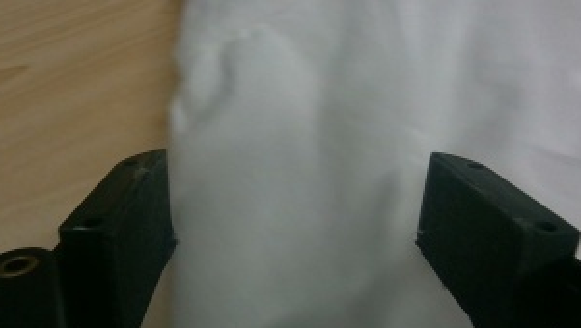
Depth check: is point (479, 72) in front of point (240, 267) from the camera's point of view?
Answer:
Nope.
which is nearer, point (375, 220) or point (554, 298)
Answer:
Point (554, 298).
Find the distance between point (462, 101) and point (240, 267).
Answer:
11.4 cm.
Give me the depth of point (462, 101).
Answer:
17.9 cm.
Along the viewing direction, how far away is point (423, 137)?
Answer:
16.8 cm.
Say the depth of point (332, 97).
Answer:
17.2 cm.
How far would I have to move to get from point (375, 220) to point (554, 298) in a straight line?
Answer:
7.7 cm.
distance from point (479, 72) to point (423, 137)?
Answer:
4.6 cm.
